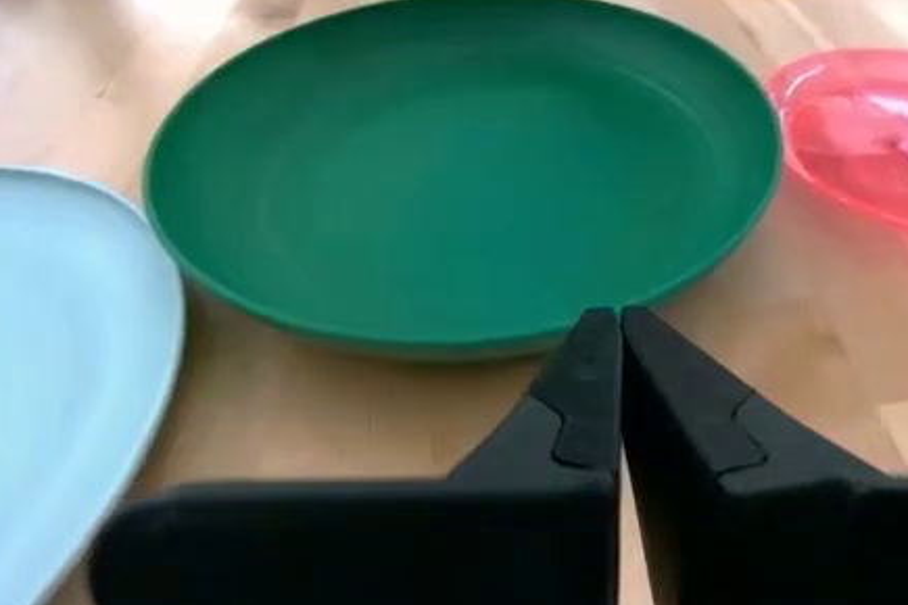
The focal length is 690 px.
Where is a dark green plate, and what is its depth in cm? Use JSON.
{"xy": [466, 165], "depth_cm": 29.9}
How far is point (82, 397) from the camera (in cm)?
20.9
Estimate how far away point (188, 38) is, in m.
0.416
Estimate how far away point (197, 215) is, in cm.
24.3
